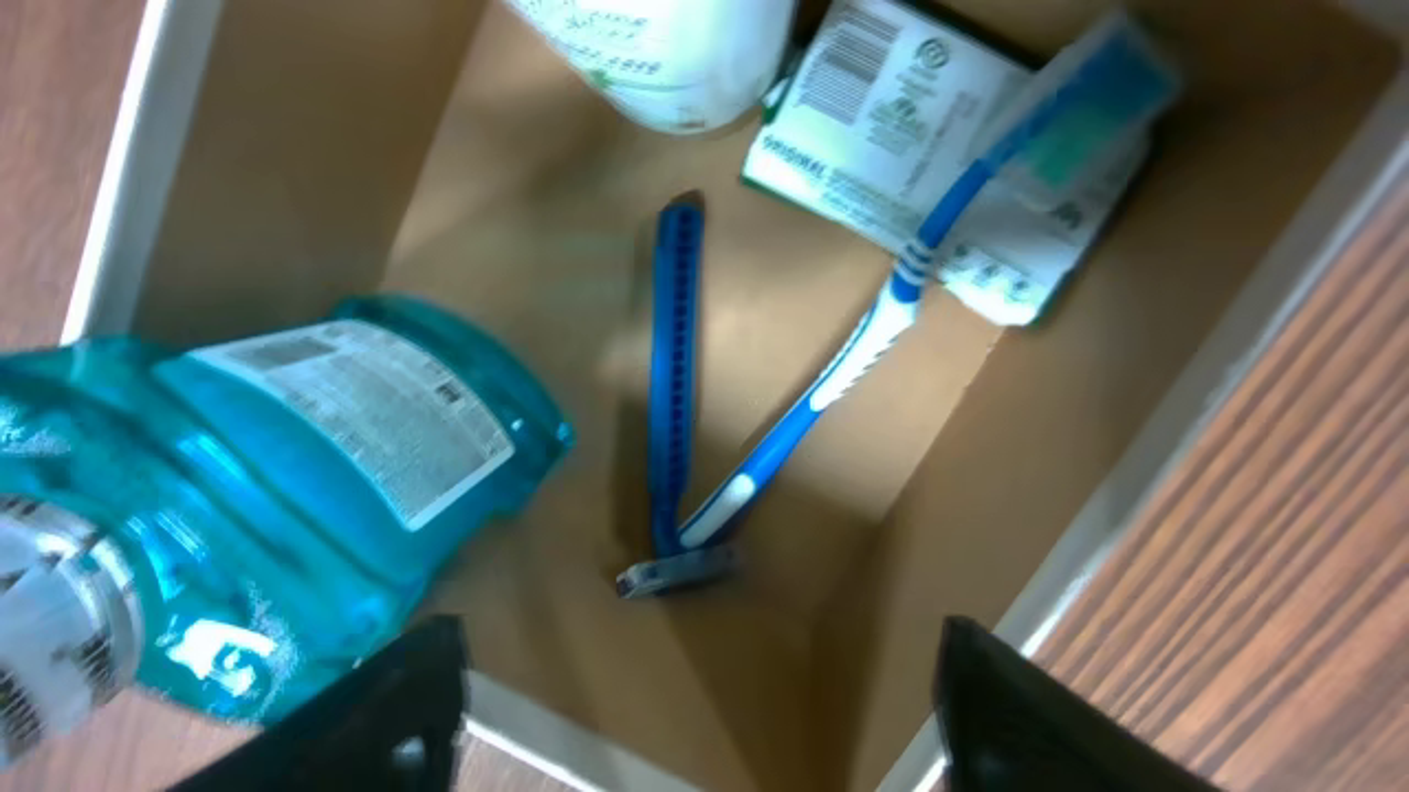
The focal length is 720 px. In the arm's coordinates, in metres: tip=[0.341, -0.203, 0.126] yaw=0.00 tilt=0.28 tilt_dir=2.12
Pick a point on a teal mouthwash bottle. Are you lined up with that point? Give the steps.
Teal mouthwash bottle: pixel (252, 482)
Going straight down, the gripper lands at: (761, 431)
Error right in the image ~ -0.075 m
Error up in the image ~ 0.014 m (measured parallel to the ground, though from here the point appears below the landing spot)
Image right, in the arm's axes = (cos(yaw), sin(yaw)) = (cos(0.00), sin(0.00)) = (1.000, 0.000)
Image up, in the arm's axes = (-sin(yaw), cos(yaw)) = (0.000, 1.000)
Move = error right * image right + error up * image up = -0.075 * (1.000, 0.000) + 0.014 * (0.000, 1.000) = (-0.075, 0.014) m
Target = tip + move = (0.341, -0.203) + (-0.075, 0.014) = (0.266, -0.189) m
Length of the move = sqrt((-0.075)**2 + 0.014**2) = 0.076 m
Lined up (within 0.02 m)? 0.076 >= 0.02, so no
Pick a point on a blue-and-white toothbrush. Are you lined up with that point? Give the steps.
Blue-and-white toothbrush: pixel (1104, 89)
Going straight down, the gripper lands at: (761, 431)
Error right in the image ~ 0.071 m
Error up in the image ~ 0.085 m
Image right, in the arm's axes = (cos(yaw), sin(yaw)) = (cos(0.00), sin(0.00)) = (1.000, 0.000)
Image up, in the arm's axes = (-sin(yaw), cos(yaw)) = (0.000, 1.000)
Move = error right * image right + error up * image up = 0.071 * (1.000, 0.000) + 0.085 * (0.000, 1.000) = (0.071, 0.085) m
Target = tip + move = (0.341, -0.203) + (0.071, 0.085) = (0.412, -0.118) m
Length of the move = sqrt(0.071**2 + 0.085**2) = 0.111 m
Lined up (within 0.02 m)? 0.111 >= 0.02, so no
